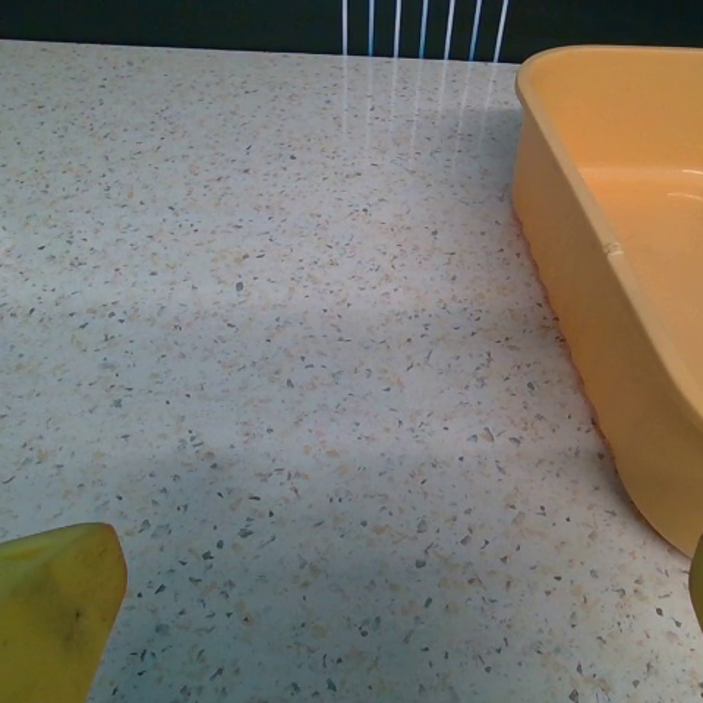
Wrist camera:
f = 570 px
**need the TCP aimed at the orange plastic tray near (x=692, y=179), camera frame up or down?**
up

**how far do I still have to push forward to be even with the orange plastic tray**
25.1cm

**The orange plastic tray, left of the hand or right of it?**
right

